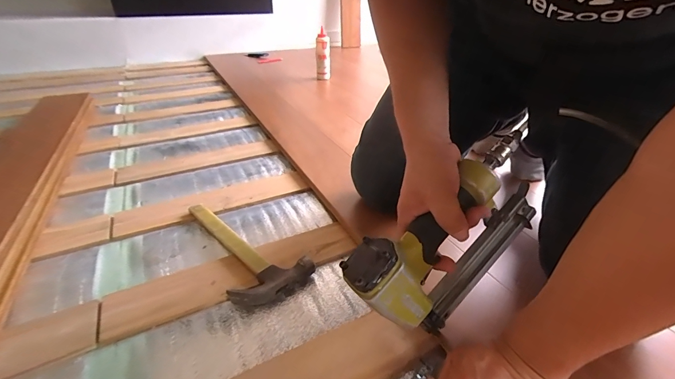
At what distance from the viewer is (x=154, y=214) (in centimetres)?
64.2

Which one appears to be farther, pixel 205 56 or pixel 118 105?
pixel 205 56

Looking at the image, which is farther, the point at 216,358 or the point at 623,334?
the point at 216,358

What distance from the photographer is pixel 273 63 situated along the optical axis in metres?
1.898

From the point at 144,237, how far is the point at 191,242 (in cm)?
9.4

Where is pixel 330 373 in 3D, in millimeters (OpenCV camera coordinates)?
(-8, 217, 387)

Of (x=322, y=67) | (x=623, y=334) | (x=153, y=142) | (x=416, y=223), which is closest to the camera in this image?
(x=623, y=334)

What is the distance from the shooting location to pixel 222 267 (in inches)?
20.51

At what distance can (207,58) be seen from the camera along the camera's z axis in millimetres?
2008

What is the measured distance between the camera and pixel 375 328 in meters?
0.431

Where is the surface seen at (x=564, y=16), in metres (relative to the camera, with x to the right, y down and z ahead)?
(0.178, -0.136, 0.257)

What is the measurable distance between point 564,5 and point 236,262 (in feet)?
1.657

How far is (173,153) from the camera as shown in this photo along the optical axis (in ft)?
2.943

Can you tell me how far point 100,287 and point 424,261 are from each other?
48.1cm

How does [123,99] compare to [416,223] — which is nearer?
[416,223]

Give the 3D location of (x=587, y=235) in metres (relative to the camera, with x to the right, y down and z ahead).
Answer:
(0.204, 0.038, 0.269)

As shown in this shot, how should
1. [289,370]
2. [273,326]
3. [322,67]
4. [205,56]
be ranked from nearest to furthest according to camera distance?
1. [289,370]
2. [273,326]
3. [322,67]
4. [205,56]

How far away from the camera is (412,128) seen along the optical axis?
37.3 cm

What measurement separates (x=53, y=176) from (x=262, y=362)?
2.102 ft

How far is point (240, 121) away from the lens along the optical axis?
3.656 ft

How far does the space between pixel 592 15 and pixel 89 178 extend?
0.901 metres

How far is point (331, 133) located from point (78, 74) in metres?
1.459

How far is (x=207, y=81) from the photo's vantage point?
1.574 meters
